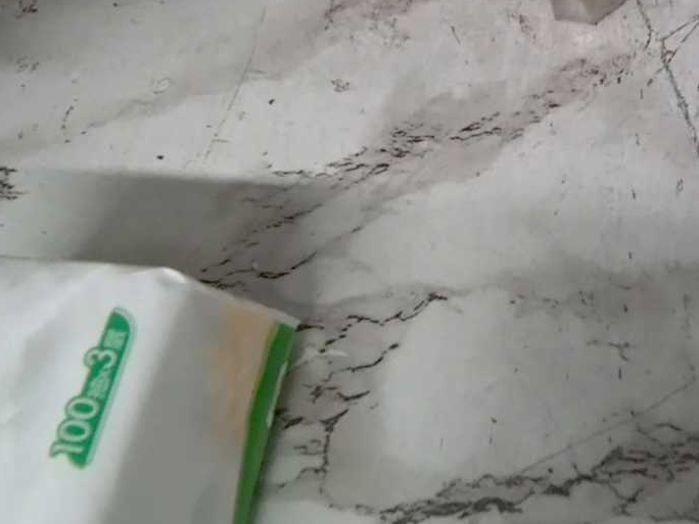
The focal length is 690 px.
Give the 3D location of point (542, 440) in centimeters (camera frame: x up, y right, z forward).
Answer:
(-4.1, 4.7, 16.6)

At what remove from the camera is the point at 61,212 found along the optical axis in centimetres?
25.5

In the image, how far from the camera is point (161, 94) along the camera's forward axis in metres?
0.255

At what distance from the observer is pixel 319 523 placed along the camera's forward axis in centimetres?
18.6

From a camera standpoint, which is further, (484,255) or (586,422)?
(484,255)

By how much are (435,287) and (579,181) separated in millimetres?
48

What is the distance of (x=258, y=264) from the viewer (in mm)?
218

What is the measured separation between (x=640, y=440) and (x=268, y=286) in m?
0.112

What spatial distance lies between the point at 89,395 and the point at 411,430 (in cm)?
7.1

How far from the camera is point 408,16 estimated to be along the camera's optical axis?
0.222 m

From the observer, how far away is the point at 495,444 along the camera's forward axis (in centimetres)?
17.1

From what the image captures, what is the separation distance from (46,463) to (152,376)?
0.022 m

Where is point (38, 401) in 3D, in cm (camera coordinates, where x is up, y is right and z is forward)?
(-2.5, -5.6, 15.9)

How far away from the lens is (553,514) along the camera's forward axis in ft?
0.525

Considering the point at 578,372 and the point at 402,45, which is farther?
the point at 402,45

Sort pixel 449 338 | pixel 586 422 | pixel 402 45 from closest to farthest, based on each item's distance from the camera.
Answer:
1. pixel 586 422
2. pixel 449 338
3. pixel 402 45

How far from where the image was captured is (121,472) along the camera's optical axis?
0.154m

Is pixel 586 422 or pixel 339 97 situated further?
pixel 339 97

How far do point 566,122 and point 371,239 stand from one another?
64 mm

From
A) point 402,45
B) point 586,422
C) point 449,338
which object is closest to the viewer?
point 586,422

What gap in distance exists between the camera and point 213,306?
168mm

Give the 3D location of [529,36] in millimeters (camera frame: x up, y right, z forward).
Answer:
(65, 55, 201)

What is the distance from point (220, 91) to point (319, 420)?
11.0cm
